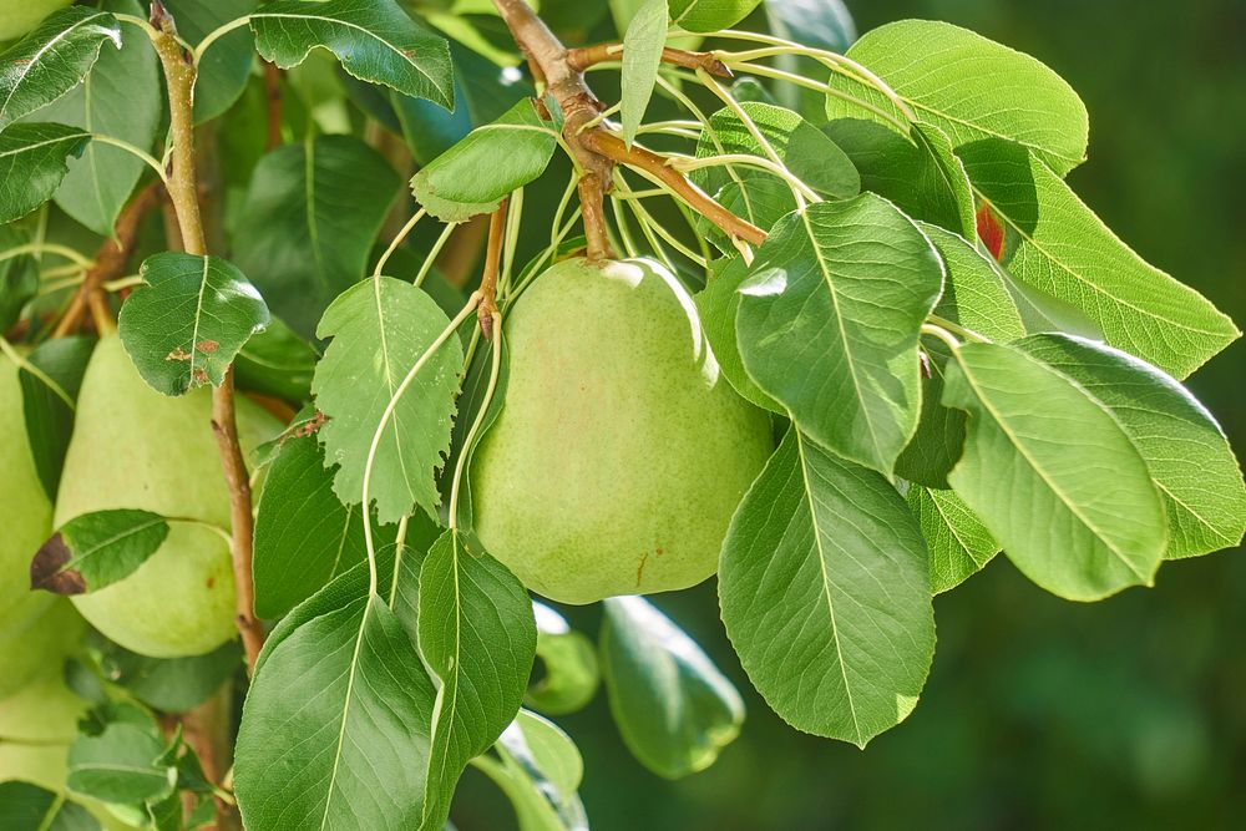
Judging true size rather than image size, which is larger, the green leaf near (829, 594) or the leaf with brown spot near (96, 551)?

the green leaf

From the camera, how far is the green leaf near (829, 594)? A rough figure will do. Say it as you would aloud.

fifty centimetres

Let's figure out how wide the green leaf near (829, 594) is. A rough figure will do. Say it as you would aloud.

five centimetres

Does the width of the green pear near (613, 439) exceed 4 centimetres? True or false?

true

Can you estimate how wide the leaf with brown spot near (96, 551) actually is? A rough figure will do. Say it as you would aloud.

two centimetres

